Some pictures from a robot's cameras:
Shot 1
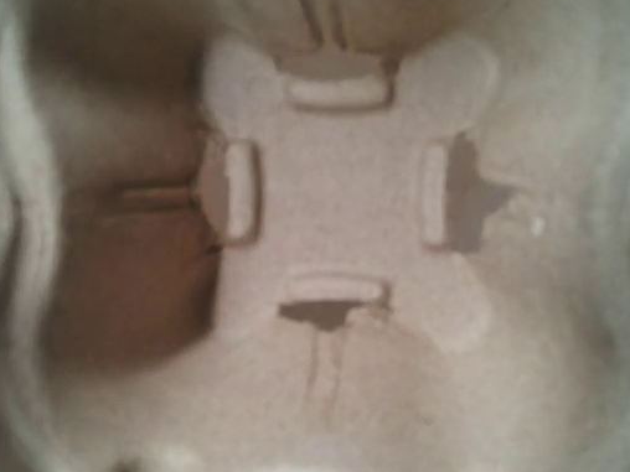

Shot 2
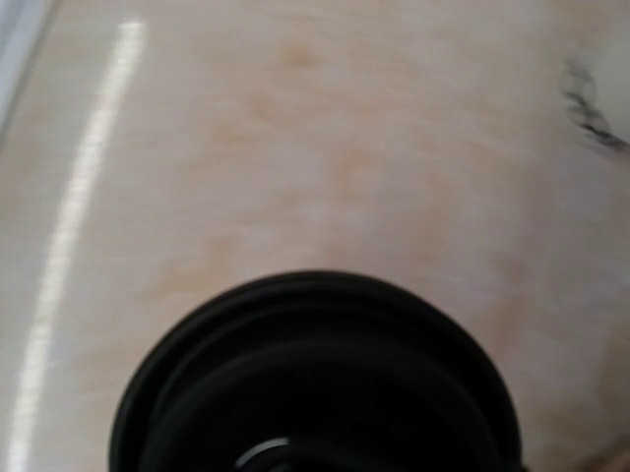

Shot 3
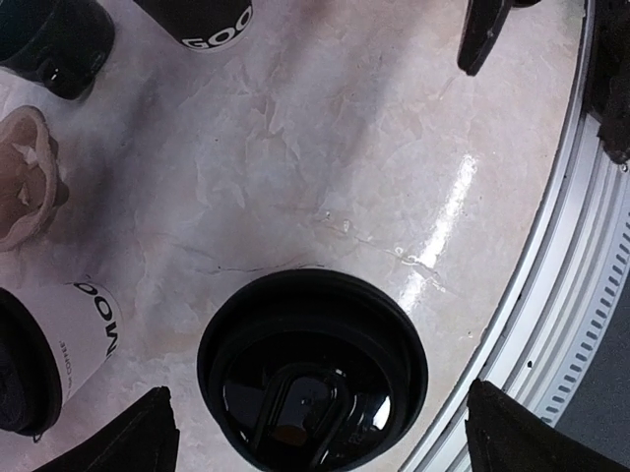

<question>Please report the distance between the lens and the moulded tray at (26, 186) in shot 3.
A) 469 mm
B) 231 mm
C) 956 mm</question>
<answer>B) 231 mm</answer>
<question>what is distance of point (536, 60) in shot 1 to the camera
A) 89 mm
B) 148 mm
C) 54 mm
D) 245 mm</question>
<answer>A) 89 mm</answer>
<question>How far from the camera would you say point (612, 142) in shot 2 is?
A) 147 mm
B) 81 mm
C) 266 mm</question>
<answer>C) 266 mm</answer>
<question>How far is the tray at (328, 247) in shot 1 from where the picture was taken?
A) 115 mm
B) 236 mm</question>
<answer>A) 115 mm</answer>
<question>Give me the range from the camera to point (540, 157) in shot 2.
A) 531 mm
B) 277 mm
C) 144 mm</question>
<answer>B) 277 mm</answer>
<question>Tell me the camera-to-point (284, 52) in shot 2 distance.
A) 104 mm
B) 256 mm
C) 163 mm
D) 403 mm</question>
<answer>B) 256 mm</answer>
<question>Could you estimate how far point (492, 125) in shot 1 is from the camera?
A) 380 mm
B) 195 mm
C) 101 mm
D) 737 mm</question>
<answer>C) 101 mm</answer>
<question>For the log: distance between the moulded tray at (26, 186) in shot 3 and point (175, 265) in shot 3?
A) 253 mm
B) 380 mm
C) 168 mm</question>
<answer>C) 168 mm</answer>
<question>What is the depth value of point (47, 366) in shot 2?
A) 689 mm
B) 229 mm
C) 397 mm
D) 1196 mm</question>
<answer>B) 229 mm</answer>
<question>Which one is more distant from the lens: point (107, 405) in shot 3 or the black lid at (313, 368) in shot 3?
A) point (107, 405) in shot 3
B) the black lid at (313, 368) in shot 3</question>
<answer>A) point (107, 405) in shot 3</answer>
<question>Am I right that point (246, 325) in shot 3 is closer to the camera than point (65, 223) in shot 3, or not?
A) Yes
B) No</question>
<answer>A) Yes</answer>
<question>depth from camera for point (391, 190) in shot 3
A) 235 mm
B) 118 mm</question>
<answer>A) 235 mm</answer>
